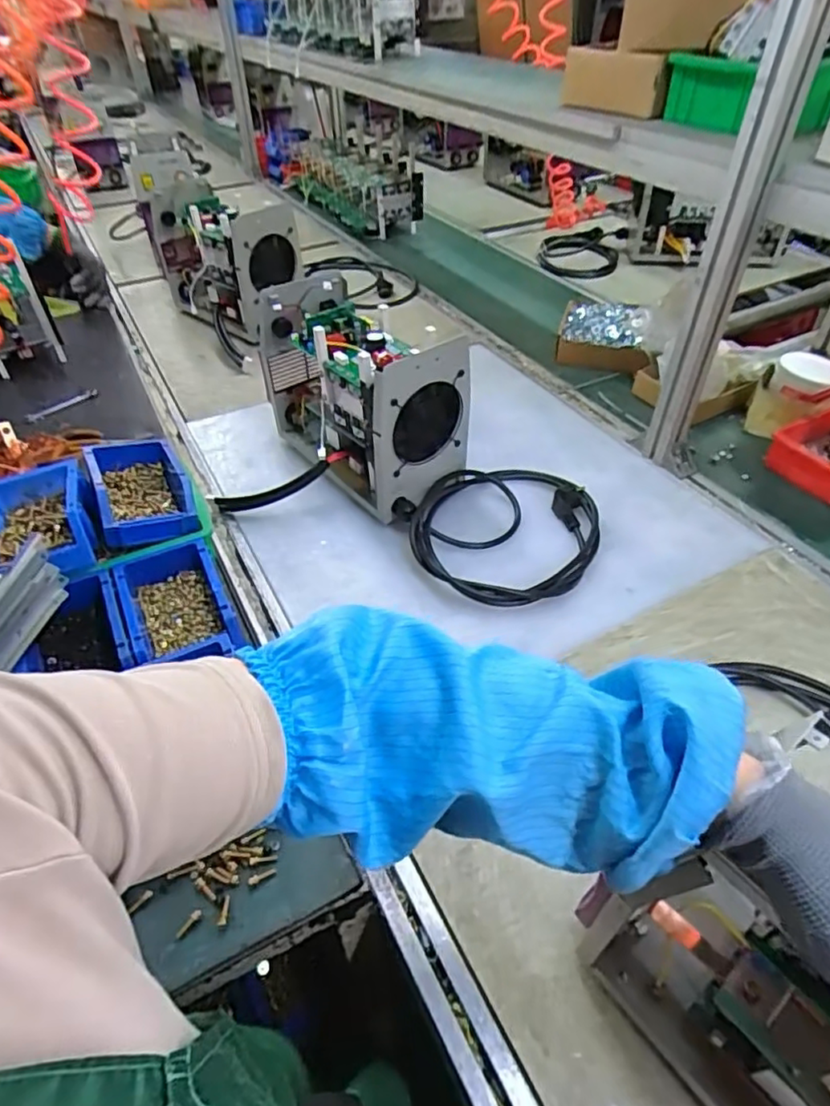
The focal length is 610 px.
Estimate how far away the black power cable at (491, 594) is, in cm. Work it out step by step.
Edges: (409, 538), (600, 538)
Physical span ~ 25.9 cm
Span in the image = 600 - 409 = 191 px
Depth = focal length * physical span / span in the image = 610 * 25.9 / 191 = 82.7 cm
